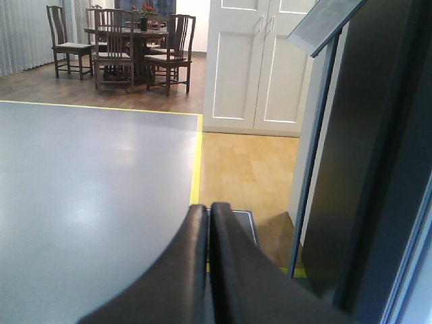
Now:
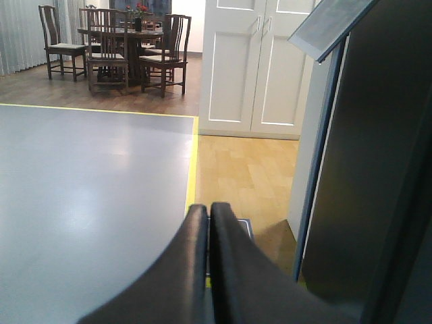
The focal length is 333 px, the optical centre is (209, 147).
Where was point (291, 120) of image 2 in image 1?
[292, 118]
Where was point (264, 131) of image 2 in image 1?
[267, 128]
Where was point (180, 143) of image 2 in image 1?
[185, 139]
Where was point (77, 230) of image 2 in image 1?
[87, 219]
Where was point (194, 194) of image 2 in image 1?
[198, 187]
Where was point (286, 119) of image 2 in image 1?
[288, 117]
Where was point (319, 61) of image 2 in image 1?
[313, 56]
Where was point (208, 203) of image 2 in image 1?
[212, 196]
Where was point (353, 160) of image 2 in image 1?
[348, 150]
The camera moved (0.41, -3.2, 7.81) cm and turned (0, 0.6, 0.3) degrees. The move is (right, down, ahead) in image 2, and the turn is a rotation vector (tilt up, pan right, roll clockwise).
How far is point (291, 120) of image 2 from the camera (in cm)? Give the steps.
Same point in image 1: (292, 118)
Lens distortion: small
Without the rotation = (292, 118) rotated by (0, -0.6, -0.3) degrees = (288, 118)
Shift in x = 288 - 291 = -3 px, too small to triangulate
Estimated depth ~ 309.6 cm
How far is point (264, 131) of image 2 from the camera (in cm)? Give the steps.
Same point in image 1: (267, 128)
Lens distortion: small
Without the rotation = (267, 128) rotated by (0, -0.6, -0.3) degrees = (263, 128)
Shift in y = 128 - 131 = -3 px, too small to triangulate
Estimated depth ~ 313.2 cm
